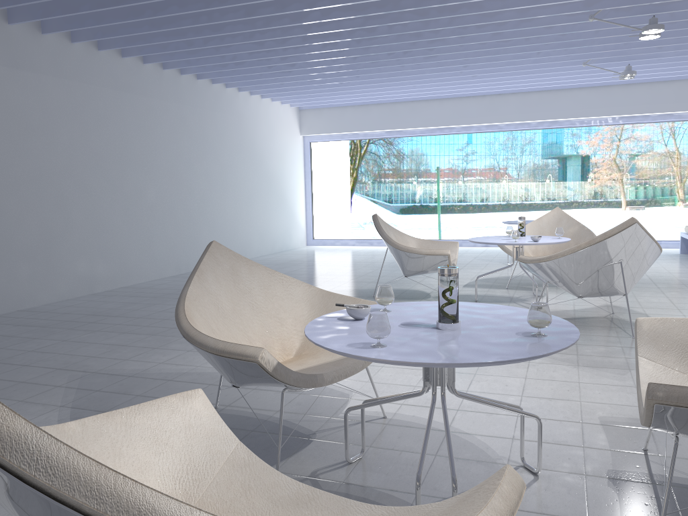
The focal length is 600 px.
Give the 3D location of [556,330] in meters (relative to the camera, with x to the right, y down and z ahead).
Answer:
(0.62, 0.21, 1.75)

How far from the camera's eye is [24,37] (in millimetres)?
5244

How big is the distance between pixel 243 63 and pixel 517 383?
17.9 feet

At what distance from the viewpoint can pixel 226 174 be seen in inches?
331

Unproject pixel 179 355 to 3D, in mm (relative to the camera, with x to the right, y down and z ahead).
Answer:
(-994, 589, 3590)

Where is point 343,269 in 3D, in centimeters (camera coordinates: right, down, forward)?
(0, 14, 751)

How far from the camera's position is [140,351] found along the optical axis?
146 inches

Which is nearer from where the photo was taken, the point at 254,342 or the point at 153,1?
the point at 254,342

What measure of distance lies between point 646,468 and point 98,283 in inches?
214

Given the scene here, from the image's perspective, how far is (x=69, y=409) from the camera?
272 centimetres

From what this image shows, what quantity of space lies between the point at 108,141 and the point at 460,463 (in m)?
5.40

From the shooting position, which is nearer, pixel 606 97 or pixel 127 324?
pixel 127 324

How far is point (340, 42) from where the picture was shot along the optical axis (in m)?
6.26

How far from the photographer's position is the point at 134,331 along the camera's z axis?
4274mm

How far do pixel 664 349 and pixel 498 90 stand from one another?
25.3ft

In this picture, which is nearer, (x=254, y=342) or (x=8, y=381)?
(x=254, y=342)

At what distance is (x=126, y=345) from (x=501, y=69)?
5978 mm

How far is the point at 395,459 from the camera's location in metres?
2.13

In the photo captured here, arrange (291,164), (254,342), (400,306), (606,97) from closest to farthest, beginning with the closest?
(400,306) < (254,342) < (606,97) < (291,164)

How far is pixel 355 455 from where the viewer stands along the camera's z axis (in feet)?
7.12

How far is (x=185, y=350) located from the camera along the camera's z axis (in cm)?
371

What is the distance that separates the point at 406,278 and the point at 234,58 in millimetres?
3125

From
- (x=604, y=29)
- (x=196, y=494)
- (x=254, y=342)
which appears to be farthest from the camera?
(x=604, y=29)
